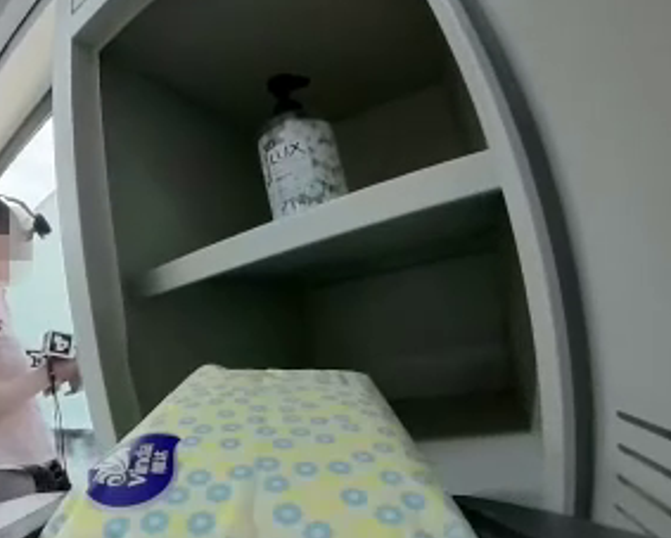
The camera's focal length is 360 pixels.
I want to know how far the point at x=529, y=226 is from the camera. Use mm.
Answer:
120
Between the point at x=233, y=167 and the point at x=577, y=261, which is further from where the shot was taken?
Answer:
point at x=233, y=167
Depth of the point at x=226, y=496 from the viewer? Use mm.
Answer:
69
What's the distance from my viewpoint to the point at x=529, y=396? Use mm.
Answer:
321
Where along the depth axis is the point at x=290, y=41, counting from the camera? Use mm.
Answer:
335
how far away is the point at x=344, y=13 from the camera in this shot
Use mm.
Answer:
320
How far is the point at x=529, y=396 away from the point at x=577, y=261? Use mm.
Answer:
263
